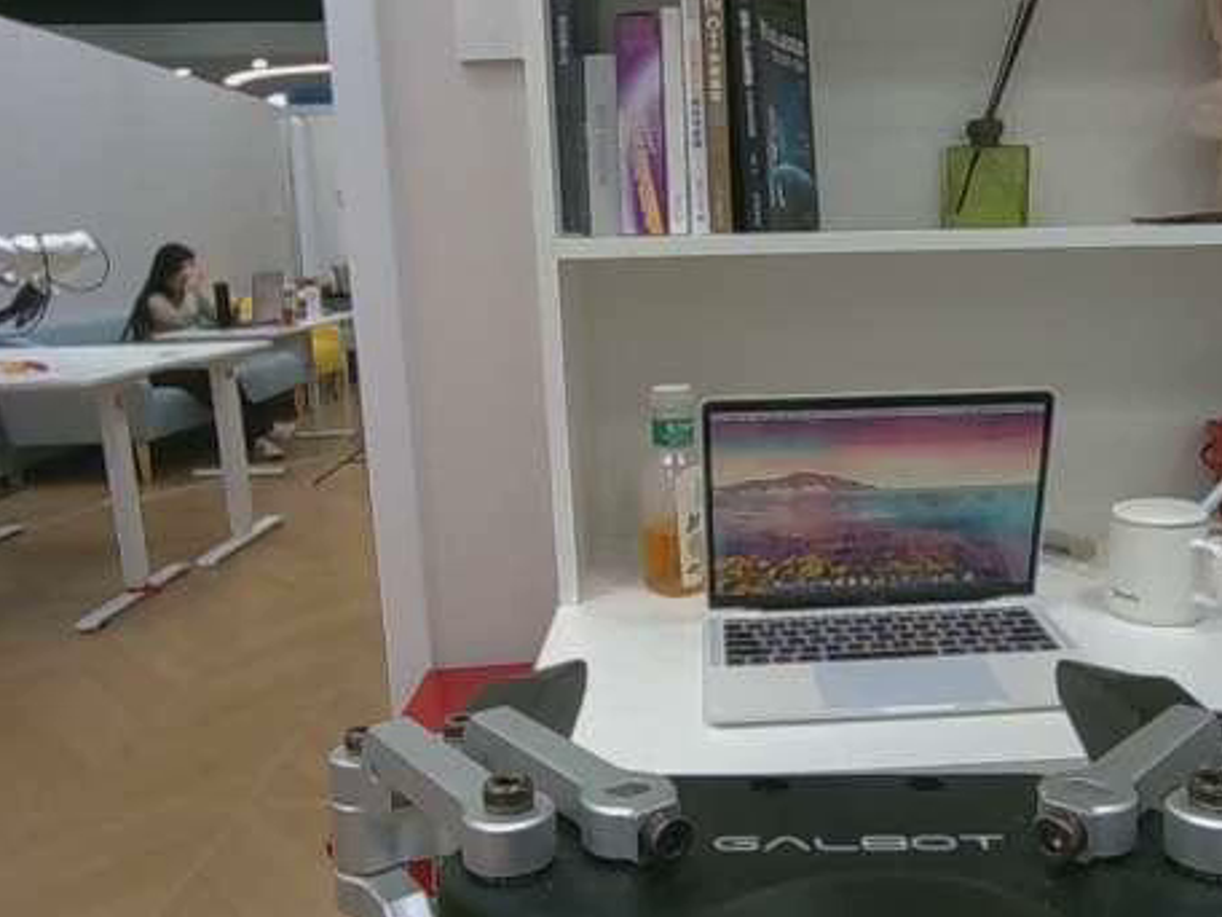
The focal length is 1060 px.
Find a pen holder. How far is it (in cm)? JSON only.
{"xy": [995, 205], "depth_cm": 113.7}
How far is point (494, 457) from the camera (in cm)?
119.6
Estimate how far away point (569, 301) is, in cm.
99.9
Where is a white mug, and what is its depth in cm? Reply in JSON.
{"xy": [1161, 553], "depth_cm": 89.3}
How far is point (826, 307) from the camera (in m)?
1.18
